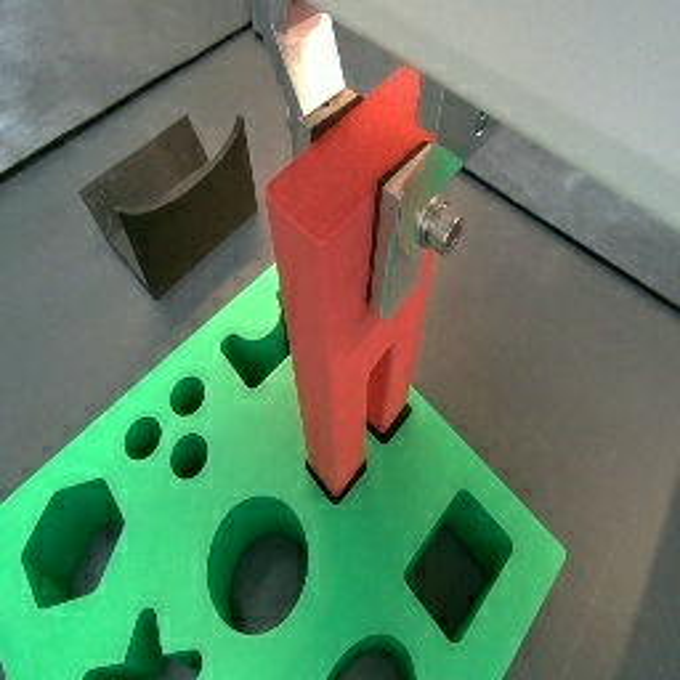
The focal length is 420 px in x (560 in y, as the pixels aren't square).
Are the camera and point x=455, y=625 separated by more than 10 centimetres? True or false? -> true
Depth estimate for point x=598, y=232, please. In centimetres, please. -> Depth: 36.3 centimetres.
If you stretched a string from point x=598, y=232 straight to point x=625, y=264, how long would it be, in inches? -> Approximately 1.2 inches.
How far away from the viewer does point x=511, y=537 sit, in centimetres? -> The camera is 21.6 centimetres from point x=511, y=537.
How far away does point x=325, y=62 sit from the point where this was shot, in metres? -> Maybe 0.124 metres.
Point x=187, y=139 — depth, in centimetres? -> Around 41.8 centimetres.
